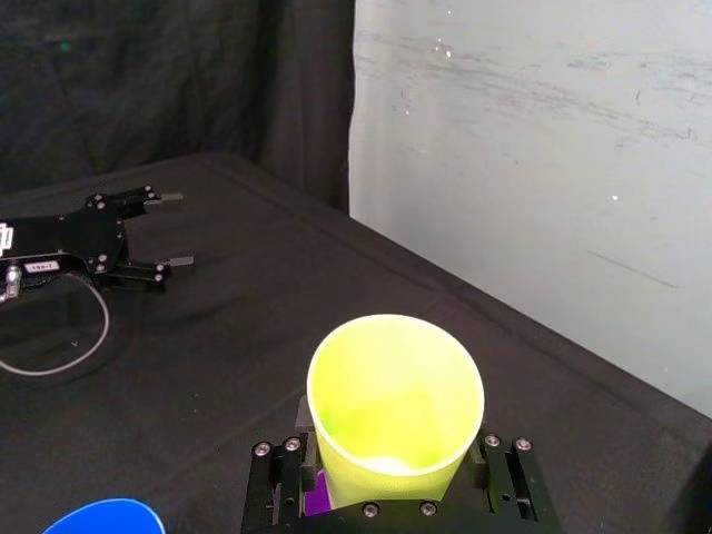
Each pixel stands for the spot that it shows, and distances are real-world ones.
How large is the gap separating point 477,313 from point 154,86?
626 mm

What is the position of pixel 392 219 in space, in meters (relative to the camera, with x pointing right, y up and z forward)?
(0.070, 0.120, 0.966)

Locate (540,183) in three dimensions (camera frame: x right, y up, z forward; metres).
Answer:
(0.273, 0.139, 0.663)

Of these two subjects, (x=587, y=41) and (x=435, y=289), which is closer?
(x=435, y=289)

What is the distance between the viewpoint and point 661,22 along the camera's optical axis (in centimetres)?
48.3

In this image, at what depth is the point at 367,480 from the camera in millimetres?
133

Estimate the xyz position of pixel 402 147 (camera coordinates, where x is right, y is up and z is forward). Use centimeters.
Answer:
(8.2, 24.9, 86.1)

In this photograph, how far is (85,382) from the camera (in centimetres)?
36.6

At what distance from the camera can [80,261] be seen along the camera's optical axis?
341 millimetres

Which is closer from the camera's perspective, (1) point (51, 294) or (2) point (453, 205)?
(1) point (51, 294)

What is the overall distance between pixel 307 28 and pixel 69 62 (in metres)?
0.379

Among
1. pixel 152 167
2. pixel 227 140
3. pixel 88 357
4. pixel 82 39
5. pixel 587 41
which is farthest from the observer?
pixel 227 140

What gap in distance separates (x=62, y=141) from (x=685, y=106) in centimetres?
85.4

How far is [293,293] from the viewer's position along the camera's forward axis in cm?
47.4

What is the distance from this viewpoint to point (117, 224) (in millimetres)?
362

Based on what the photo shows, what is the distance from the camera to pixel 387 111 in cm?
85.5

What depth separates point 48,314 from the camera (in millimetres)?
435

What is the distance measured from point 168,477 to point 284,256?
287 millimetres

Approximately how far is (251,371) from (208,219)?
0.301m

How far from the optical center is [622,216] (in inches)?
23.14

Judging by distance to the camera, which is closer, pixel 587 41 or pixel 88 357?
pixel 88 357

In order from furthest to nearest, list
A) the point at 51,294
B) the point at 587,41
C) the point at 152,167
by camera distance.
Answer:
1. the point at 152,167
2. the point at 587,41
3. the point at 51,294

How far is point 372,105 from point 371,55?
0.301 ft
